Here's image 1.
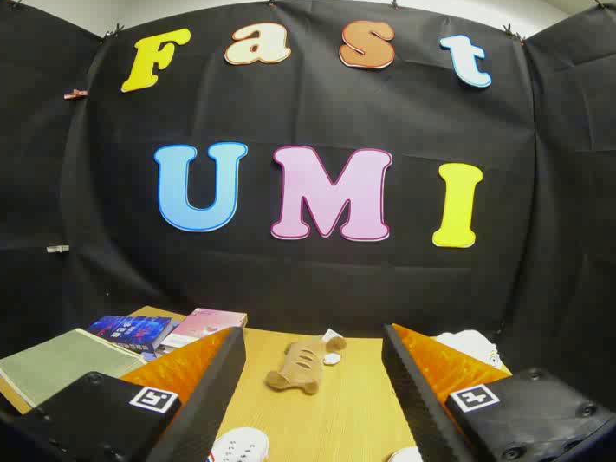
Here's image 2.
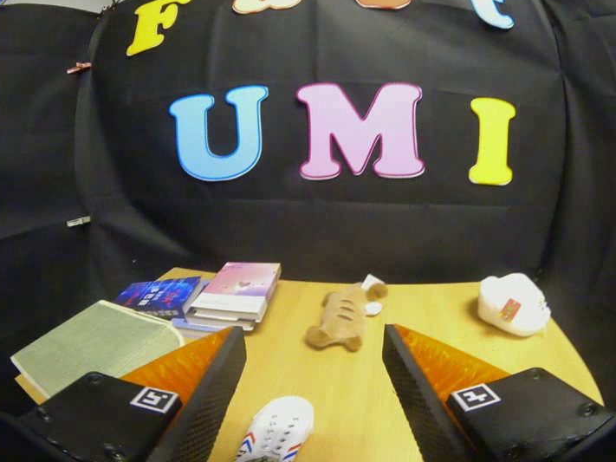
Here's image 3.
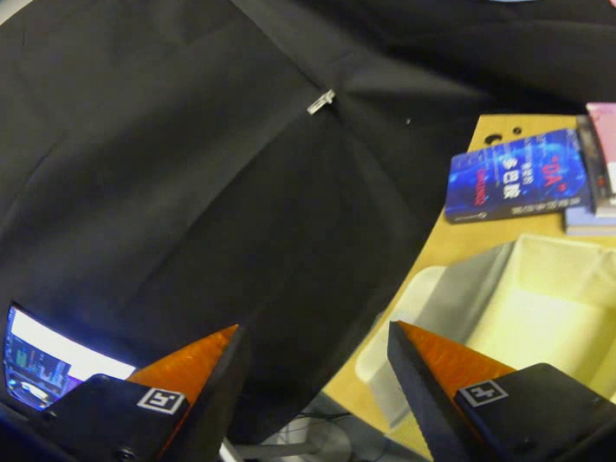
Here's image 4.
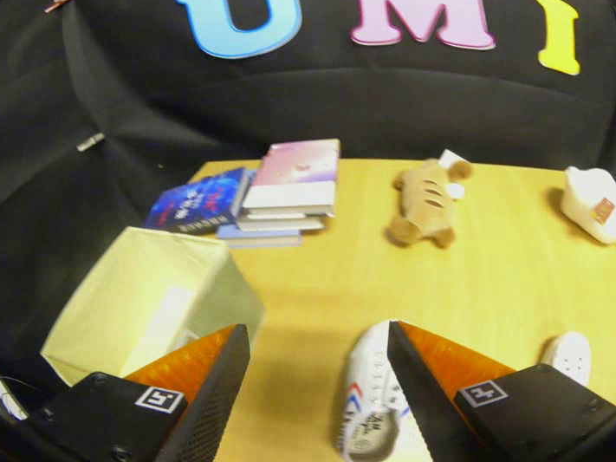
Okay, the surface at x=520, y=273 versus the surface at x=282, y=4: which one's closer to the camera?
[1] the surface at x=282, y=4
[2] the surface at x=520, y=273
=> 2
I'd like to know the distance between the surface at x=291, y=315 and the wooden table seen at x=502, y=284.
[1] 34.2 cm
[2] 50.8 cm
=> 1
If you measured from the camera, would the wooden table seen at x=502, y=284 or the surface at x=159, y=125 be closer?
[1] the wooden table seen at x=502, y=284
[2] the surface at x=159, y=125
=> 1
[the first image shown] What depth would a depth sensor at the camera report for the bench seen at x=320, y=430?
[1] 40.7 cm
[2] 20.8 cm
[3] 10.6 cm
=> 1
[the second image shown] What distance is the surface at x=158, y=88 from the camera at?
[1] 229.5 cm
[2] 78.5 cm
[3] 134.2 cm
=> 2
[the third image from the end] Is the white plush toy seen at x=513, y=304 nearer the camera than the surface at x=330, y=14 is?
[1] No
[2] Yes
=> 2
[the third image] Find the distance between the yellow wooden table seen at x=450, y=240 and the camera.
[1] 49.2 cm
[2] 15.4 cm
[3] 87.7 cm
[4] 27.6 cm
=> 1
